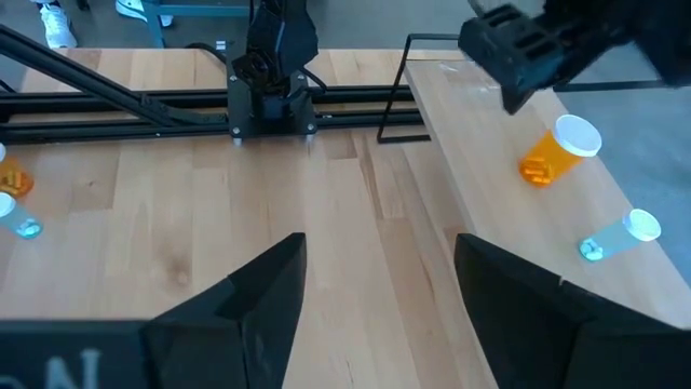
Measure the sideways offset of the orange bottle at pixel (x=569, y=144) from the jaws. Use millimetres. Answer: 193 millimetres to the right.
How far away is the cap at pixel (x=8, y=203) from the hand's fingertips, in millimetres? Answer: Roughly 430 millimetres.
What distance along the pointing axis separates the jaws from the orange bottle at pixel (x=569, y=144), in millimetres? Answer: Roughly 215 millimetres.
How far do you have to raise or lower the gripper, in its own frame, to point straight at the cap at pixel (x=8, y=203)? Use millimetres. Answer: 79 millimetres down.
